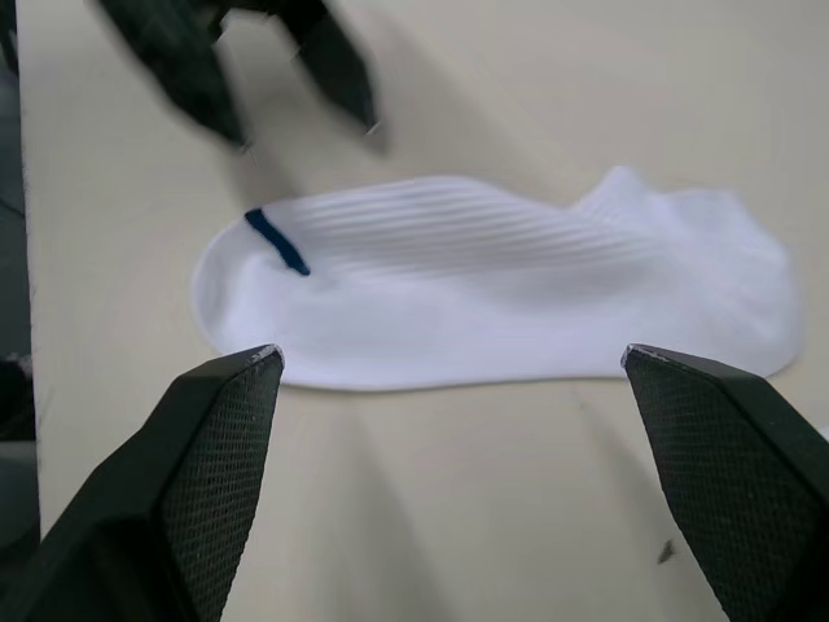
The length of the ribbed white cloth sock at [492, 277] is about 23.7 cm.
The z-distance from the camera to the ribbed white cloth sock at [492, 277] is 19.8 cm.
